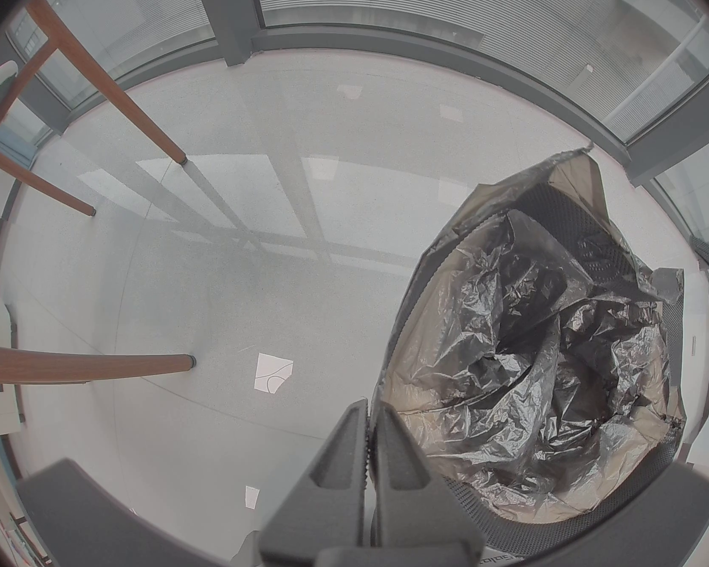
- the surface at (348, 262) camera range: 0.344 meters
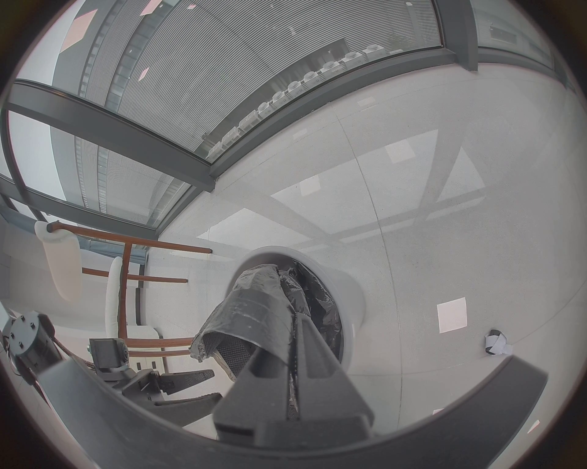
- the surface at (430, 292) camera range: 0.259 meters
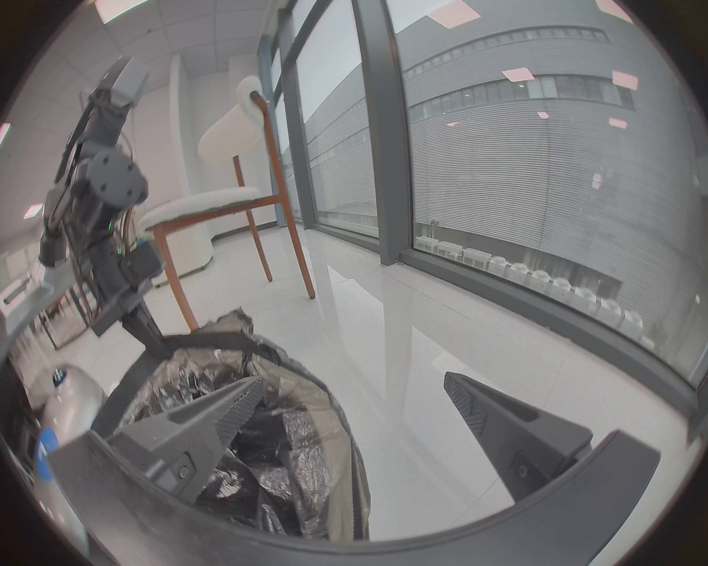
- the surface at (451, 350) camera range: 0.431 meters
